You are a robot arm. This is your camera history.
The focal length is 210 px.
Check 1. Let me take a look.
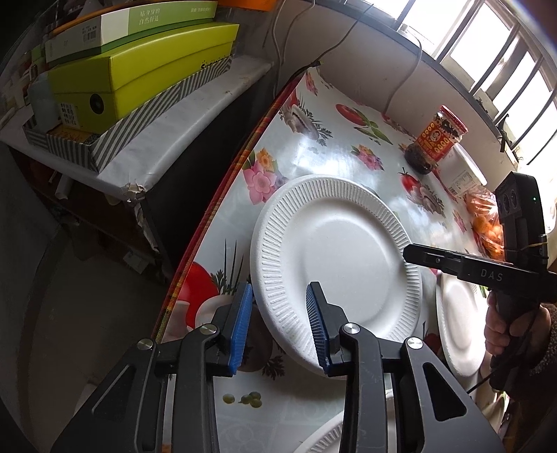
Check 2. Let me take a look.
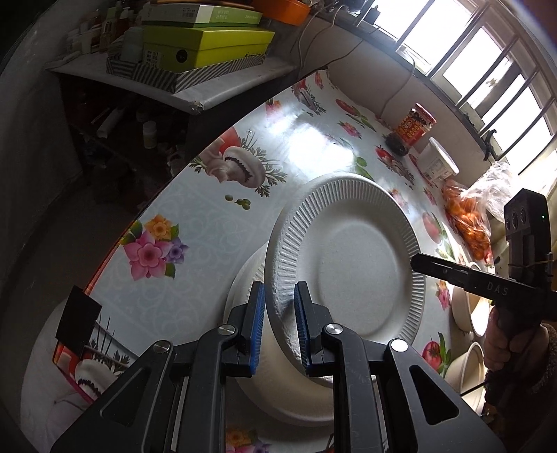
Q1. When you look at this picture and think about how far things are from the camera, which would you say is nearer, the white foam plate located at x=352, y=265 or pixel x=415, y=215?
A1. the white foam plate located at x=352, y=265

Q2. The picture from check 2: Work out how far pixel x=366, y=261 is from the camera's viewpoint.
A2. 16.4 cm

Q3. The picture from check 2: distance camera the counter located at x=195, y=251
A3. 16.3 cm

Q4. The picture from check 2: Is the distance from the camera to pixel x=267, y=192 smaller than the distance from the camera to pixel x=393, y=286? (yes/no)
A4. no

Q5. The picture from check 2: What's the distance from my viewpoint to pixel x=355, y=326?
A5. 14.1 cm

